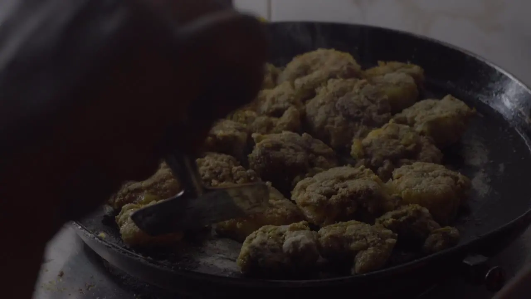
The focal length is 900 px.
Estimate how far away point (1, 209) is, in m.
0.388
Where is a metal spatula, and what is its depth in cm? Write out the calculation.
Position in the image: (199, 202)
Endpoints: (131, 215), (268, 191)
Span in pixels = sqrt((268 - 131)^2 + (215 - 191)^2) = 139 px
True span: about 8.0 cm
Depth = focal length * true span / span in pixels = 900 * 8.0 / 139 = 51.8 cm
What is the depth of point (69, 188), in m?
0.399
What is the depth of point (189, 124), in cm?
42.5
